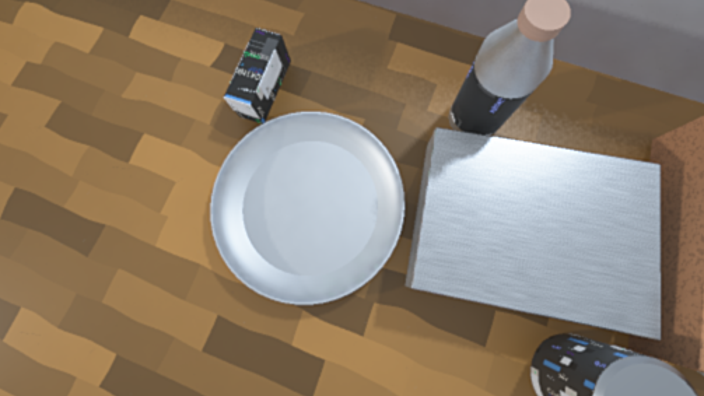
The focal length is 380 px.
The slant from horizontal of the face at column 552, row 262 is 0 deg.
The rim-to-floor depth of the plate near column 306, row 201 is 1 inch.
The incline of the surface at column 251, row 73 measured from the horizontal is 0 deg.
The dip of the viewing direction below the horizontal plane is 79 deg.
